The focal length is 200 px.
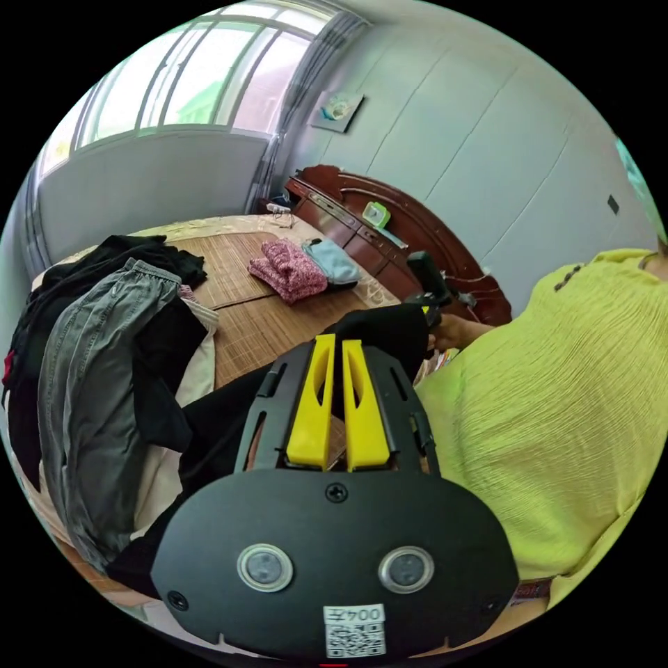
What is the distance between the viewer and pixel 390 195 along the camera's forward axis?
134.4 cm

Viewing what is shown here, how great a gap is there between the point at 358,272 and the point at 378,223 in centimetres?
53.0

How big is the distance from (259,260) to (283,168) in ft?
7.449

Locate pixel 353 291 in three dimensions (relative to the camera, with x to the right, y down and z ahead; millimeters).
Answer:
(121, -343, 1340)

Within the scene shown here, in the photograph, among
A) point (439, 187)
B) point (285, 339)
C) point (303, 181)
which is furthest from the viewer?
point (303, 181)

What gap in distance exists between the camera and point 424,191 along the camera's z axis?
1231mm

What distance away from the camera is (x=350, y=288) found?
132.5 centimetres

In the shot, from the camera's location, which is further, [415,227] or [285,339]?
[415,227]

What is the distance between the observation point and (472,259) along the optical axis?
1.130 meters

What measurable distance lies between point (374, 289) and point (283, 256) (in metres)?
0.705

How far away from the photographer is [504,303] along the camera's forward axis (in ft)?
3.416

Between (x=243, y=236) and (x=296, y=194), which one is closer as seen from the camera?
(x=243, y=236)

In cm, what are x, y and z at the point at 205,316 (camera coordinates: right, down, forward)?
(-50.1, -9.0, 64.9)

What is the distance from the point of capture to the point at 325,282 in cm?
108.6

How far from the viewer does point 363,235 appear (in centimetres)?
145.2

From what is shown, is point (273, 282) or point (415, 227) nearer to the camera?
point (273, 282)

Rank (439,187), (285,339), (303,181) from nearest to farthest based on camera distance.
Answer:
(285,339), (439,187), (303,181)

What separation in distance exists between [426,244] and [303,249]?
3.024 ft

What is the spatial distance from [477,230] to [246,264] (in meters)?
1.622

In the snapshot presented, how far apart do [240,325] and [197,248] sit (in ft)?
2.356

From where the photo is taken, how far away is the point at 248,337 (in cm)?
76.3

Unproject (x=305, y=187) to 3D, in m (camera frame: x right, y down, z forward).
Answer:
(-0.336, -1.669, 1.743)

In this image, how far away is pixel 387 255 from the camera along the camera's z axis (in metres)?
1.369
